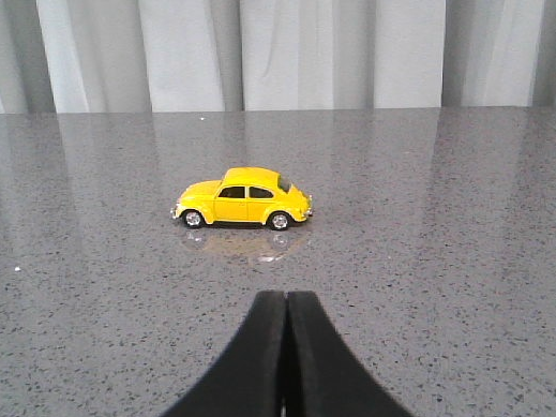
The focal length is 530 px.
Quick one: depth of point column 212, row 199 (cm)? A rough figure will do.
41 cm
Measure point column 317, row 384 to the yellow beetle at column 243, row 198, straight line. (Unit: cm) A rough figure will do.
33 cm
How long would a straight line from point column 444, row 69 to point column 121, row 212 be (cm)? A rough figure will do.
51 cm
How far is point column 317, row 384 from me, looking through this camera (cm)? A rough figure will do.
8 cm
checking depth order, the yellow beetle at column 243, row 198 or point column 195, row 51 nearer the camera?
the yellow beetle at column 243, row 198
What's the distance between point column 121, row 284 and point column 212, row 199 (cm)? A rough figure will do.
10 cm
